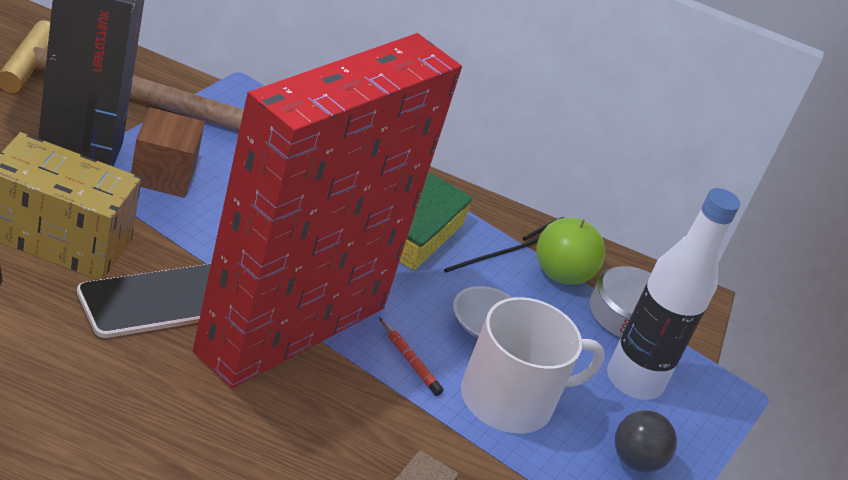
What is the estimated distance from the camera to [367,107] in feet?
3.749

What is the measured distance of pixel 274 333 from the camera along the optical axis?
125.9 cm

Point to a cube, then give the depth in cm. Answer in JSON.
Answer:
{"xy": [167, 151], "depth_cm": 141.1}

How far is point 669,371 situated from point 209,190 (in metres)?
0.498

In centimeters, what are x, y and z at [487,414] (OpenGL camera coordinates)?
(5.8, -15.9, -130.5)

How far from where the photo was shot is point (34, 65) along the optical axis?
60.03 inches

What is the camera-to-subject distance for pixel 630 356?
1368 millimetres

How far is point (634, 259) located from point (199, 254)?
0.480 meters

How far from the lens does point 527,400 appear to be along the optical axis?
1.284m

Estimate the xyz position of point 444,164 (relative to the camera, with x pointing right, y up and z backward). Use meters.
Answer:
(0.029, 0.107, -2.016)

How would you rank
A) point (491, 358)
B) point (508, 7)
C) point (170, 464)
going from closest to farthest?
point (170, 464) → point (491, 358) → point (508, 7)

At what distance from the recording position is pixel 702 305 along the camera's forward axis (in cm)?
131.7

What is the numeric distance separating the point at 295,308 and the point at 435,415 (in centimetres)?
16.5

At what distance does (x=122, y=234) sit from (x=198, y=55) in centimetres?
75.5

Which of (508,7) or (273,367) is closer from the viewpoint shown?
(273,367)

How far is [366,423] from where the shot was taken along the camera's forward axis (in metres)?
1.275

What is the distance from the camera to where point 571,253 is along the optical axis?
1451mm

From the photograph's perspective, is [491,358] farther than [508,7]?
No
